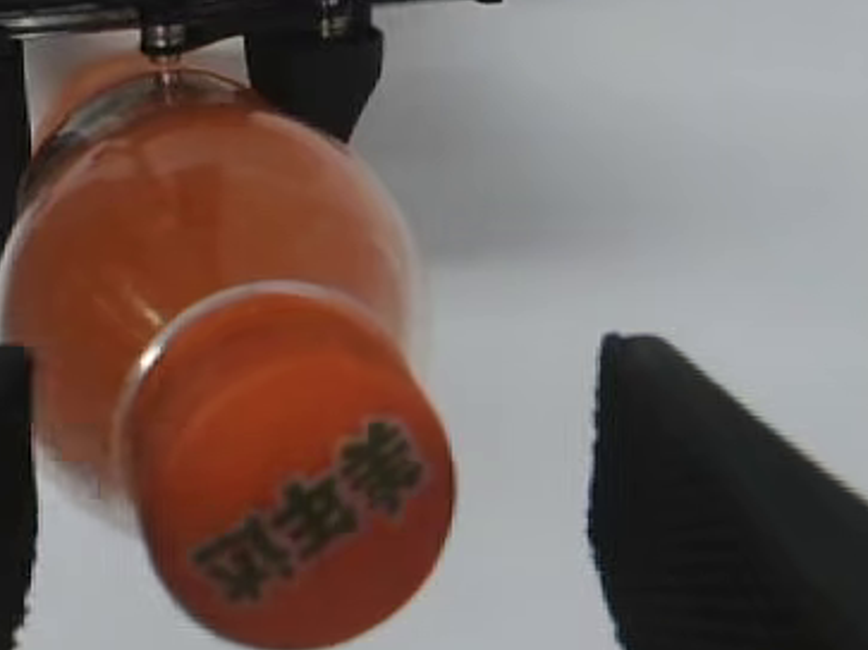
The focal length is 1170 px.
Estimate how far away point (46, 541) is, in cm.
34.7
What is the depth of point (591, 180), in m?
0.36
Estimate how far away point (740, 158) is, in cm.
37.3
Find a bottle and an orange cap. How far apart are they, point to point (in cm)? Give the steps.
Bottle: at (211, 297), depth ≈ 12.3 cm
Orange cap: at (290, 457), depth ≈ 10.6 cm
Offset in the image plane ≈ 1.6 cm
Depth offset = 12.3 - 10.6 = 1.7 cm
Straight-line distance = √(offset in the image plane² + depth offset²) = √(1.6² + 1.7²) = 2.3 cm
